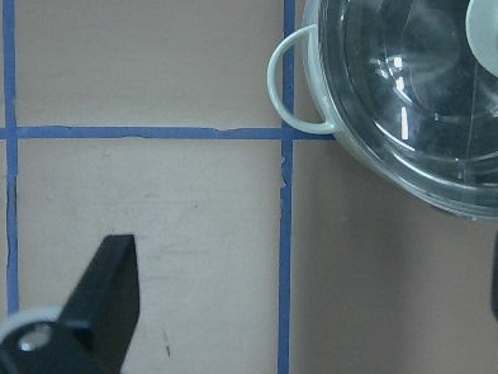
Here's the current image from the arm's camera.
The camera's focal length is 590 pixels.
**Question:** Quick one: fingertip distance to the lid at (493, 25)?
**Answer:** 0.218 m

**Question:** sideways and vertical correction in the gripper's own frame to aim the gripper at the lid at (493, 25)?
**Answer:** 0.107 m right, 0.046 m up

